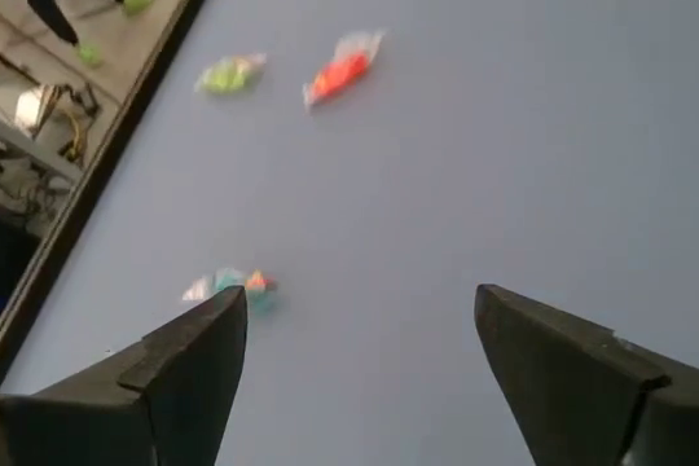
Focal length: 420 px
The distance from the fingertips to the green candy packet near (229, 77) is 0.34m.
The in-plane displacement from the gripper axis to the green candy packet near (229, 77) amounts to 0.09m left and 0.06m up.
